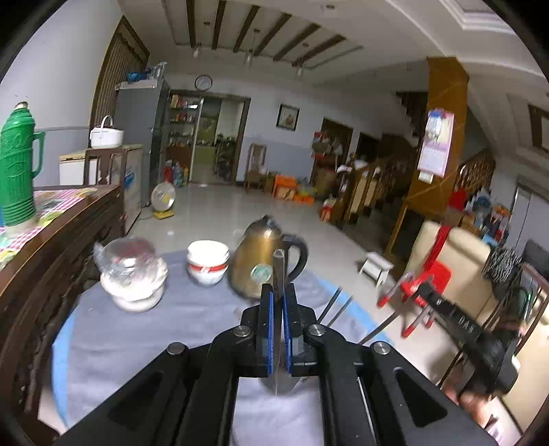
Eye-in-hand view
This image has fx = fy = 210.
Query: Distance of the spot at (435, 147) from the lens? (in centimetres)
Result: 152.4 centimetres.
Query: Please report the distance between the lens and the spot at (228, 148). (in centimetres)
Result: 464.0 centimetres.
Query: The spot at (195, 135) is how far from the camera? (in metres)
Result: 3.995 metres.
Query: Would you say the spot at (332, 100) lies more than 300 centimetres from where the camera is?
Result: Yep.
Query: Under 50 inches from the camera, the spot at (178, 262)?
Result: Yep.
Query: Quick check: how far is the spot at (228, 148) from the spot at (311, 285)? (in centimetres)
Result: 468.6 centimetres.
